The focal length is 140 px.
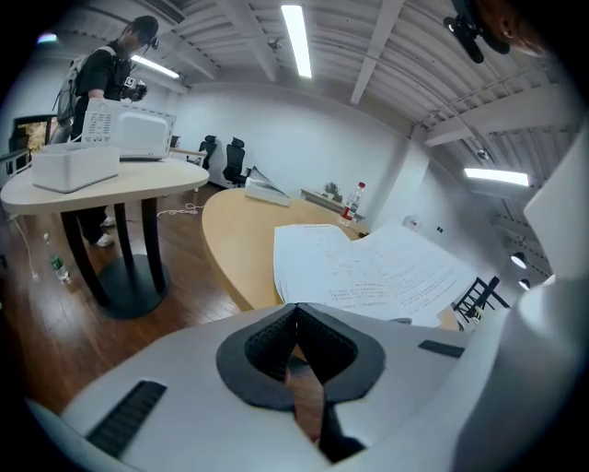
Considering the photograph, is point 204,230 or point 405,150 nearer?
point 204,230

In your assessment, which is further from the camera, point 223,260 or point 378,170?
point 378,170

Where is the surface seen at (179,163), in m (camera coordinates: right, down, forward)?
(-0.673, -0.421, 0.616)

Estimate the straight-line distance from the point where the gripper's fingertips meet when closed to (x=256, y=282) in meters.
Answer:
0.078

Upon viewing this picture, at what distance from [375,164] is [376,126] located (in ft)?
2.574

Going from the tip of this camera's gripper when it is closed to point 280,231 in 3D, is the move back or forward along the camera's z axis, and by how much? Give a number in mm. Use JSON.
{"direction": "forward", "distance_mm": 193}

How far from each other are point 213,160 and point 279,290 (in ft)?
12.522

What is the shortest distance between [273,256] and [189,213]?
2.045m

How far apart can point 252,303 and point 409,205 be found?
11.001ft

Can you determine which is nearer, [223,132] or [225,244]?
[225,244]

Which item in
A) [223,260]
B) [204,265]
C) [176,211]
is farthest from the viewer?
[176,211]

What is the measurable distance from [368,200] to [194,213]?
3160 mm

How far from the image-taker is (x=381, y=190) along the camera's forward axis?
256.9 cm

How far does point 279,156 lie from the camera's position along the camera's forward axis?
8.705 ft

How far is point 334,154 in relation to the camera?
2.475 meters

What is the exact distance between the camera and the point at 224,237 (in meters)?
0.220

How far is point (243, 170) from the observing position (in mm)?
2856

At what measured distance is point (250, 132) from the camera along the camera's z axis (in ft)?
8.292

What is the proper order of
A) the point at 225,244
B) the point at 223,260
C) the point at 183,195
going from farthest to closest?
the point at 183,195 > the point at 225,244 > the point at 223,260

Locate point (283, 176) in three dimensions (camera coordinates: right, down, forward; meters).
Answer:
(-0.245, -1.254, 2.797)

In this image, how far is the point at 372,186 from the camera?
101.59 inches

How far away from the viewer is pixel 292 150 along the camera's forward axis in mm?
2575

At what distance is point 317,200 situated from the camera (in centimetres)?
190.3

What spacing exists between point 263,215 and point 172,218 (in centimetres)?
177.3

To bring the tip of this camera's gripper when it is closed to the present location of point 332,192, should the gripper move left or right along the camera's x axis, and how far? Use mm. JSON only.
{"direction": "right", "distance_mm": 666}

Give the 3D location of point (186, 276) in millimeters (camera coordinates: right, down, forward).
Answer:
(-849, 314, 896)

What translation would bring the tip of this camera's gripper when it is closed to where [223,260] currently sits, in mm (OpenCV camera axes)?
(-105, -20, 62)
